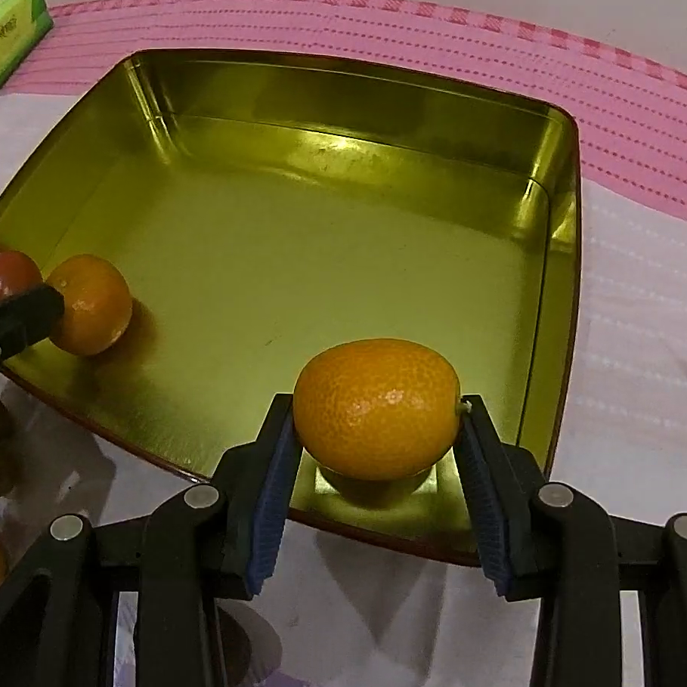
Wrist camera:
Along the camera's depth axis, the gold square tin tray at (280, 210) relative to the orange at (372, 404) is farther.
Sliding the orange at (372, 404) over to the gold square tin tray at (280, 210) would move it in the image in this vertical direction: up.
